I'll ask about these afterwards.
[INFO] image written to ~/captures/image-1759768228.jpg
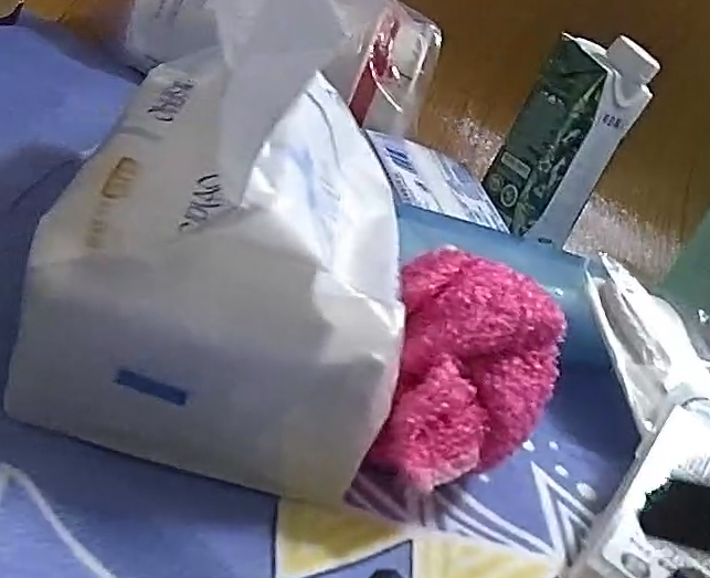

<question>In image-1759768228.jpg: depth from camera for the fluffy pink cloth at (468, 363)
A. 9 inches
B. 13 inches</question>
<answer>A</answer>
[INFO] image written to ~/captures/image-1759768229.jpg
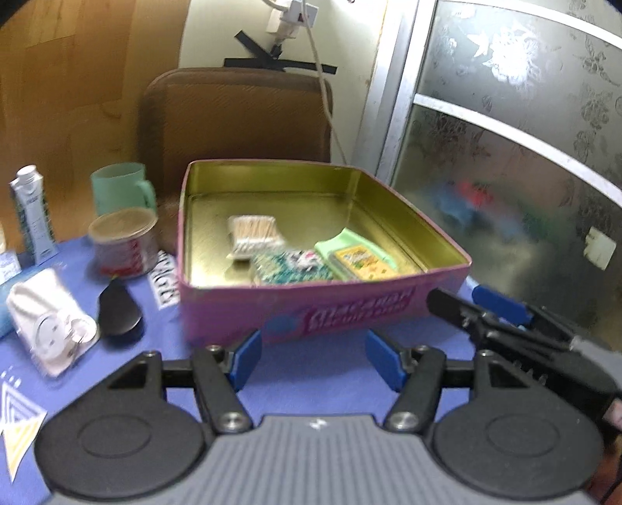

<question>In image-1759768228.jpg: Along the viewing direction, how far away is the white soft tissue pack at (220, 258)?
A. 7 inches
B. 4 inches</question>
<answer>A</answer>
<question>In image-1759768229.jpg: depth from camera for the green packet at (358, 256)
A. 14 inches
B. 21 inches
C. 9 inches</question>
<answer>A</answer>
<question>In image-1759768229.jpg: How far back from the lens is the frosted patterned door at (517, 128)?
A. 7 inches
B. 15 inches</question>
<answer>B</answer>
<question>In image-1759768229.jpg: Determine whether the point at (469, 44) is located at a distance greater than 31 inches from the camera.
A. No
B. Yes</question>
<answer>A</answer>
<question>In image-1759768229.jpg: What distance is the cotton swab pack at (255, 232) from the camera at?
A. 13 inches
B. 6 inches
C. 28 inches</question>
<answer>A</answer>
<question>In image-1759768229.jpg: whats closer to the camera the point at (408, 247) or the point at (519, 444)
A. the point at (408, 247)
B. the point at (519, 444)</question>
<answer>B</answer>
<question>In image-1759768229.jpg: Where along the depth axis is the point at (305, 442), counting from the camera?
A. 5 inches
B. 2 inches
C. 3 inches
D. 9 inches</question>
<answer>B</answer>
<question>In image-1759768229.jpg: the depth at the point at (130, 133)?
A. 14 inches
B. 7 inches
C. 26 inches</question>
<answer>A</answer>
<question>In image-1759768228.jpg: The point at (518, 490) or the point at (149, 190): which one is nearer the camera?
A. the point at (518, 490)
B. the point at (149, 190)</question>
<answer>B</answer>
